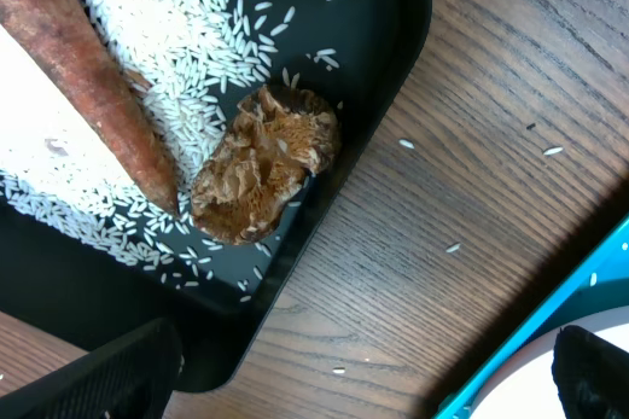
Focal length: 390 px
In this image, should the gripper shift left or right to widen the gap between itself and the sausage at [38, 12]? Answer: right
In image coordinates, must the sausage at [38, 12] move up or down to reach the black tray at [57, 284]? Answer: down
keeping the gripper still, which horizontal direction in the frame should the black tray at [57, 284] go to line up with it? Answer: right
